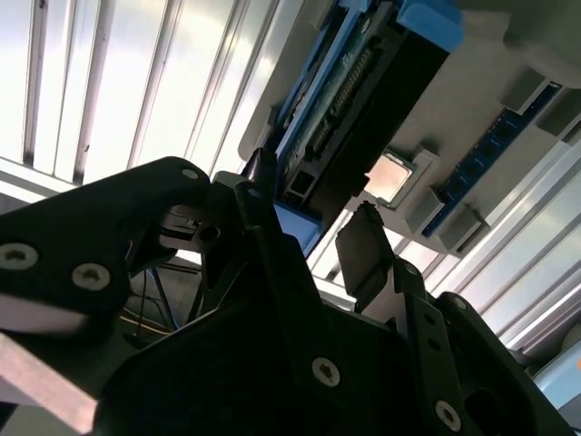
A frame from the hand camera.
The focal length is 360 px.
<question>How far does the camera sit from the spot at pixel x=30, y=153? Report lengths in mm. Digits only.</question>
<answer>294</answer>
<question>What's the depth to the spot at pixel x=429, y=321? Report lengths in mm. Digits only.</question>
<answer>93</answer>
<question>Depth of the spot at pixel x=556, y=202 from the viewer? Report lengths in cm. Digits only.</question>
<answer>29.8</answer>
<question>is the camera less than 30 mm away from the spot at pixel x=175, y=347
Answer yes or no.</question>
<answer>No.</answer>
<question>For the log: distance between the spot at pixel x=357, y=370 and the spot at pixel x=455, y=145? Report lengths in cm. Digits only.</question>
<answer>23.4</answer>
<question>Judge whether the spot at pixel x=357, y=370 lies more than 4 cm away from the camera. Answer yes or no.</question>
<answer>Yes.</answer>
